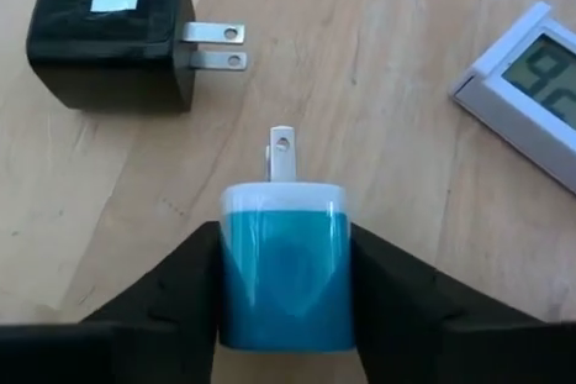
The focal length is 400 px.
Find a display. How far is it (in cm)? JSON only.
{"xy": [556, 101], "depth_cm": 10.6}
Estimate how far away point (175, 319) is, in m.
0.060
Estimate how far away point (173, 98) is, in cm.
11.1
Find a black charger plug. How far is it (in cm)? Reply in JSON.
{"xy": [114, 38], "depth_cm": 9.6}
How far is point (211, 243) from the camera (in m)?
0.090
